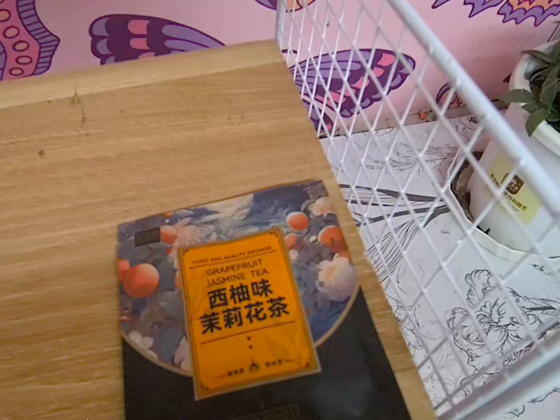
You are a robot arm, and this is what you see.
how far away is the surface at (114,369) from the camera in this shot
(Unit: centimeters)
12.5cm

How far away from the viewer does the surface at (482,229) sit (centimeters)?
48.6cm

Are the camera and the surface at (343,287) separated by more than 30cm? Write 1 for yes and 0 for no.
0

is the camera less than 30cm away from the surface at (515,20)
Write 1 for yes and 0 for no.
0

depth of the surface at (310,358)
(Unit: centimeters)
12.9cm

